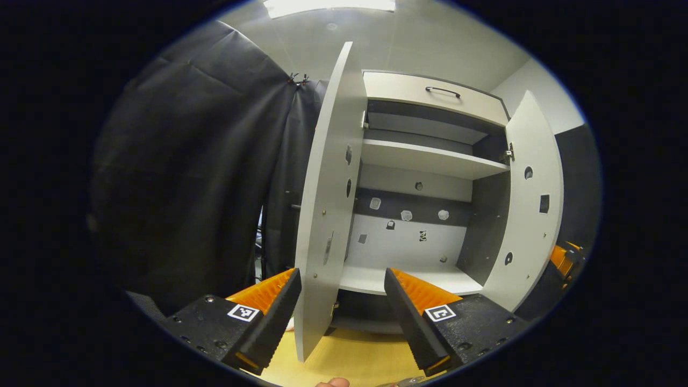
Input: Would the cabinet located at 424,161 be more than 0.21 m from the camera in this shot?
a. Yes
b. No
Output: a
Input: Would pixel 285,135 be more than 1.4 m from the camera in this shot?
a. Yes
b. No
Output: b
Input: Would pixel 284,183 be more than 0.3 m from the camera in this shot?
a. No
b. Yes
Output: b
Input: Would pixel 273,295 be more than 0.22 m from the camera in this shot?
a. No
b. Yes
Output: a
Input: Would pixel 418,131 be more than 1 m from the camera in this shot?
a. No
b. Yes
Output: a
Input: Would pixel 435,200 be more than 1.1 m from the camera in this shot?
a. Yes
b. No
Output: b
